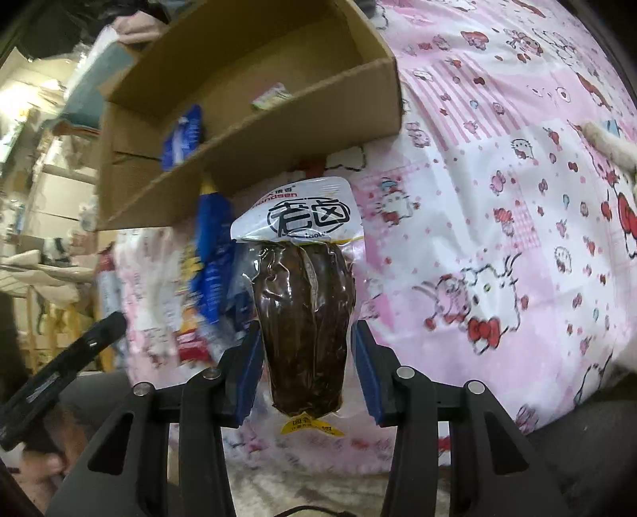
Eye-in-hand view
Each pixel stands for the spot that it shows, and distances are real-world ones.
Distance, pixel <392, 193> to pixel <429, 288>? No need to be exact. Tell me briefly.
I get 70 mm.
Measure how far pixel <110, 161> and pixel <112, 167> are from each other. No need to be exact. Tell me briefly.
Roughly 8 mm.
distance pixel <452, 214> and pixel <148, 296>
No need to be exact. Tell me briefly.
Just about 338 mm.
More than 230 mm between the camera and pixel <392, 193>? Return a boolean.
false
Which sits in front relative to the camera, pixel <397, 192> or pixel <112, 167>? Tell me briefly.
Pixel <397, 192>, by the look of it.
